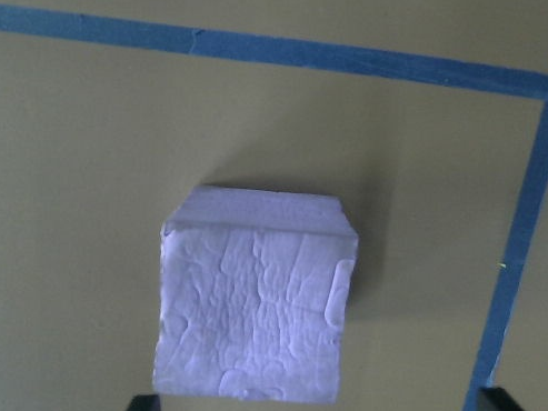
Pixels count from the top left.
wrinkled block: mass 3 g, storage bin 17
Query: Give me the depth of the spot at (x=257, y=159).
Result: 8.1 inches
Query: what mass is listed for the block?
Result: 3 g
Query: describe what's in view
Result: A pale lavender block with a wrinkled surface sits on a plain tan surface, with strips of blue tape along the top and right.
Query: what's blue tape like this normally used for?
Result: Masking or marking off areas
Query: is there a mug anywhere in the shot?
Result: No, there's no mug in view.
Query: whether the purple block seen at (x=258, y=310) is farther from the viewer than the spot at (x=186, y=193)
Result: Nope
